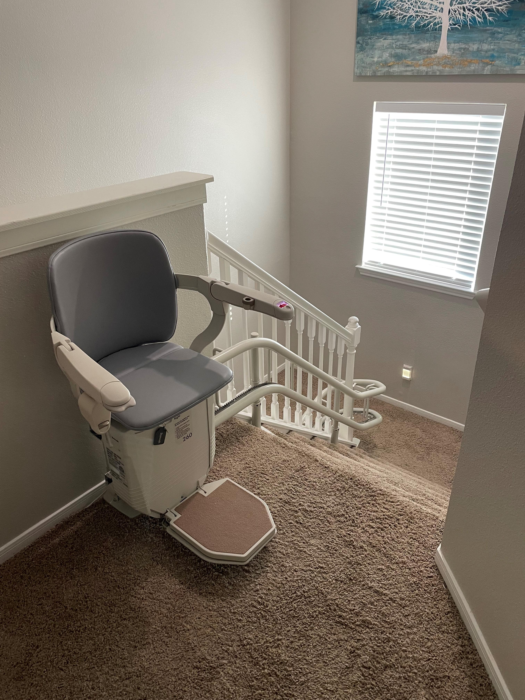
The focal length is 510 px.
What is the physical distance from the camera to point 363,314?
182 inches

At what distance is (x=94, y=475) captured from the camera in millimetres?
2002

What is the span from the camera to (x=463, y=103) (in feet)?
11.5

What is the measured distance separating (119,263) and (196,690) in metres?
1.25

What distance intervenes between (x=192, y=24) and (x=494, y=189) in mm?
2302

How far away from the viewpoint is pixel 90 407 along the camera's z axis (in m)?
1.33

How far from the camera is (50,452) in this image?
1816 millimetres

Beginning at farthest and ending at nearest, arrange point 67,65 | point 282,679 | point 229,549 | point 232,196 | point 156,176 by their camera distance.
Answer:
1. point 232,196
2. point 67,65
3. point 156,176
4. point 229,549
5. point 282,679

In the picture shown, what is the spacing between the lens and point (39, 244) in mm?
1568

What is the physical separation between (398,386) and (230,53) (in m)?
3.03

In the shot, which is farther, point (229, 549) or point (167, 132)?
point (167, 132)

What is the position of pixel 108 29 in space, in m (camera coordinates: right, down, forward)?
(-0.84, -1.75, 2.79)

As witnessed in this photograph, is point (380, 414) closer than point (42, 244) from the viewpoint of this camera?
No

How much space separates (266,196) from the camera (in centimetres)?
434

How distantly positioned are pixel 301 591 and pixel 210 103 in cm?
317

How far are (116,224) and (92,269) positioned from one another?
28 cm

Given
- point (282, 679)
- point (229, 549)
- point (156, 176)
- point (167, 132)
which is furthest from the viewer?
point (167, 132)

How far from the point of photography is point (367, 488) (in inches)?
79.7

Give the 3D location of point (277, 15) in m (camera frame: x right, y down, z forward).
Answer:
(0.11, -2.54, 3.86)

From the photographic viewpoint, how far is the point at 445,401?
4.41 m

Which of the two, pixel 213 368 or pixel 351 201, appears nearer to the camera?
pixel 213 368

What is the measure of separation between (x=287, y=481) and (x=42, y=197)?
1853 mm

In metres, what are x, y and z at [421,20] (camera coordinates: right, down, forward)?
(1.07, -2.22, 3.43)
